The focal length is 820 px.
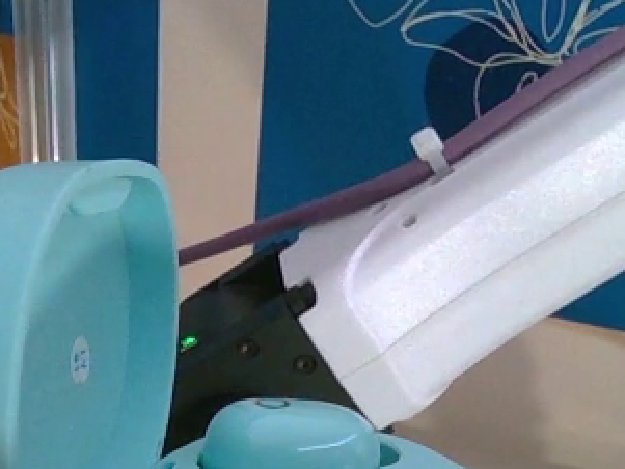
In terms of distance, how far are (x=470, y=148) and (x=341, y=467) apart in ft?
0.60

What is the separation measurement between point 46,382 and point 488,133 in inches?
7.93

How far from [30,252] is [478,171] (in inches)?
7.77

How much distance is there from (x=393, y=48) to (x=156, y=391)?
2.129ft

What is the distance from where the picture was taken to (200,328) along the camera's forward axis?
0.26 metres

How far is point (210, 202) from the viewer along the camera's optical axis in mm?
821

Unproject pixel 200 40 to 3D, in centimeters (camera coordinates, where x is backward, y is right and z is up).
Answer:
(-78.4, -10.6, 18.2)

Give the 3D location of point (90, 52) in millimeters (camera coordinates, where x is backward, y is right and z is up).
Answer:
(-830, -223, 181)

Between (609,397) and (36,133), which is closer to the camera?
(609,397)

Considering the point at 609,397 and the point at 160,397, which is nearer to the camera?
the point at 160,397

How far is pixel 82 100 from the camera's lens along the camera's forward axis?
0.85 meters

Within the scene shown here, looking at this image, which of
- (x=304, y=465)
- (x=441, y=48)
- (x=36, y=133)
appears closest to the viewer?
(x=304, y=465)

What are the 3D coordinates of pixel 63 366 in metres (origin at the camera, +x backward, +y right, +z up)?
(-0.080, -0.025, -0.013)

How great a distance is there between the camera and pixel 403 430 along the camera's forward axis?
79.8 cm

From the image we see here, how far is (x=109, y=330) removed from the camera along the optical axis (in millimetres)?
92

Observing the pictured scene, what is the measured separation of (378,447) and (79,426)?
33 mm

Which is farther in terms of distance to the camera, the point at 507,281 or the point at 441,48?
the point at 441,48

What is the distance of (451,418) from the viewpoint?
2.545 feet

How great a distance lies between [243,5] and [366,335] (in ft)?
1.91

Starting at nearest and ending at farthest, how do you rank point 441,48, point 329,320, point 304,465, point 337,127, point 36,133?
1. point 304,465
2. point 329,320
3. point 441,48
4. point 337,127
5. point 36,133

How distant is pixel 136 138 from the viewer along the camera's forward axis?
83.5 centimetres

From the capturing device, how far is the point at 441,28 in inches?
27.55

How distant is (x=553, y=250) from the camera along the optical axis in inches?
9.42
